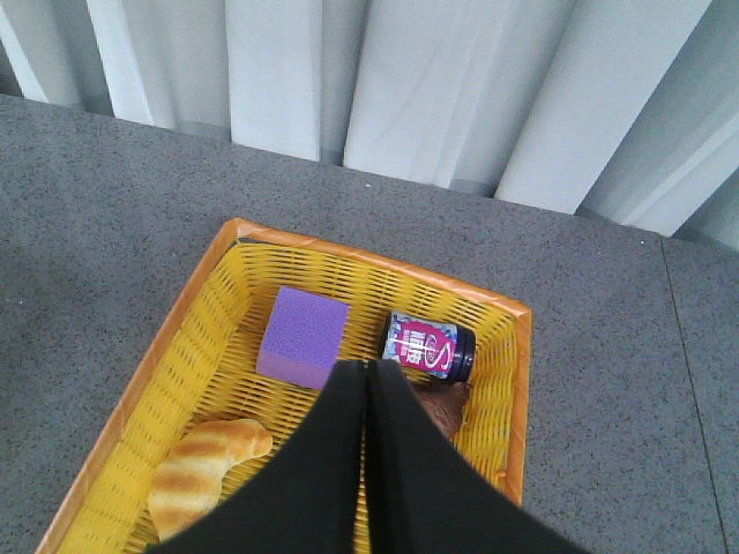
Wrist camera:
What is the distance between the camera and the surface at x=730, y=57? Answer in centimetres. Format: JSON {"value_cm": 49.6}
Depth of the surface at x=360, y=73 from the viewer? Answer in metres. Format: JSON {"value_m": 0.559}
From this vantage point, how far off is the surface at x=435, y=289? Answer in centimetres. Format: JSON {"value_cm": 51.1}
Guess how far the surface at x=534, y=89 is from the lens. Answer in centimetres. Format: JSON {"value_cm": 57.2}
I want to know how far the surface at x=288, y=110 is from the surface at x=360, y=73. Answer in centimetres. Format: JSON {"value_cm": 9.1}
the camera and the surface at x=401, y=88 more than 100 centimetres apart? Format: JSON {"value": false}
